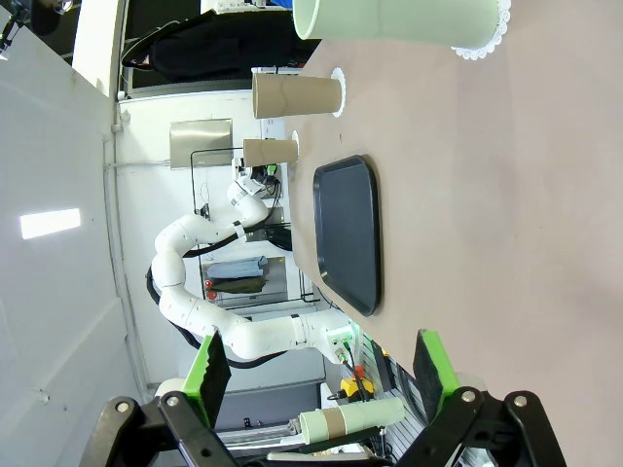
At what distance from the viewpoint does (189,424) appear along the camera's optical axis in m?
0.090

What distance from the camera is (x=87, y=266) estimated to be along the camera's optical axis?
3033 millimetres

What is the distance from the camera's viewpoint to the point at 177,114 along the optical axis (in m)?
4.102

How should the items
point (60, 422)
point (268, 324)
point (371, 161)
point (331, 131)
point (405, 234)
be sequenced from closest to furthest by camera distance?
point (405, 234) < point (371, 161) < point (331, 131) < point (268, 324) < point (60, 422)

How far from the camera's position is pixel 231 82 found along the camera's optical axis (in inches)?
167.16

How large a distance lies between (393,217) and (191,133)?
13.971 feet

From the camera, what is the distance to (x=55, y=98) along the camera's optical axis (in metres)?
2.375

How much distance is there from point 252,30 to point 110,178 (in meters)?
2.754

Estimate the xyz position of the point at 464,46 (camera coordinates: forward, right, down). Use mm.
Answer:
(255, 132, -176)

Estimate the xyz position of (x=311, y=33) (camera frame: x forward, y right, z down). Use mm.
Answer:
(215, -2, -148)

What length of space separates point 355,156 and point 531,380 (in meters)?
0.417

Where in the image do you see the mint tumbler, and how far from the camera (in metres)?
(399, 21), 0.215 metres

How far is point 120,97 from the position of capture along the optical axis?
3922mm

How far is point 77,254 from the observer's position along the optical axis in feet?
9.329

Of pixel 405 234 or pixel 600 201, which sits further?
pixel 405 234

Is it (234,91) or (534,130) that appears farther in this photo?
(234,91)

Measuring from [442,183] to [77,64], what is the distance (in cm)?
488.1

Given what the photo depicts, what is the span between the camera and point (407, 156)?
1.374 ft
